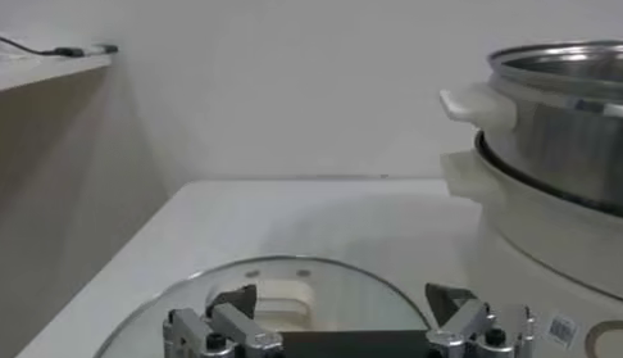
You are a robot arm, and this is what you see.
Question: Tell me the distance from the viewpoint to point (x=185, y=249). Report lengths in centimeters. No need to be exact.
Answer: 51 cm

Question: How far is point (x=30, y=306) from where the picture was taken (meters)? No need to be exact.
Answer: 0.87 m

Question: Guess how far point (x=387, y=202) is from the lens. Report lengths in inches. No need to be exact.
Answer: 24 in

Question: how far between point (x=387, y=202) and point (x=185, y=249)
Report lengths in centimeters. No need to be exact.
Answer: 28 cm

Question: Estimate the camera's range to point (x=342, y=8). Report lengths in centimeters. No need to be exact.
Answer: 59 cm

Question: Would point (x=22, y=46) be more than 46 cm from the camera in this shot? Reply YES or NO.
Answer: YES

